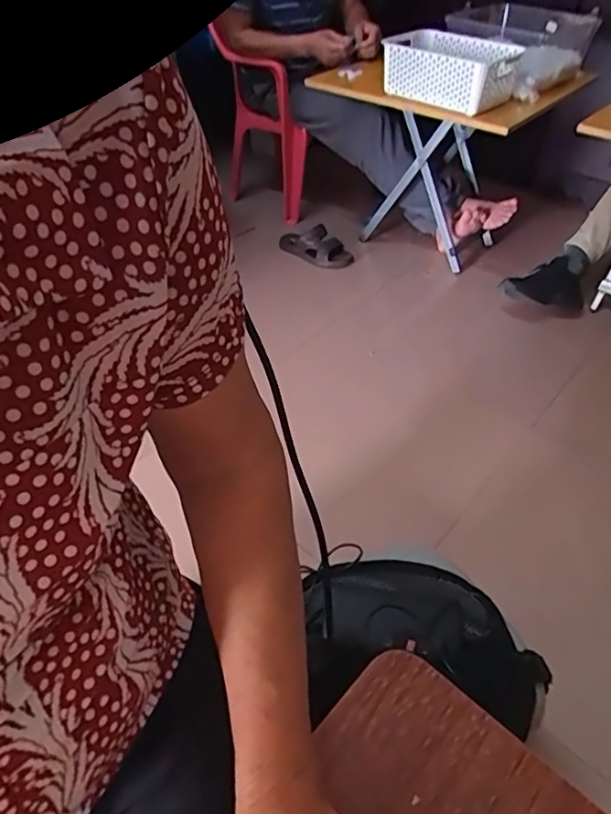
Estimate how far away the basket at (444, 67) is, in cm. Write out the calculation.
Endpoints: (383, 58), (515, 83)
Physical size ≈ 32.6 cm
Size in the image = sqrt((515 - 383)^2 + (83 - 58)^2) = 134 px
Focal length ≈ 570 px
Depth = focal length * physical size / size in the image = 570 * 32.6 / 134 = 138.7 cm
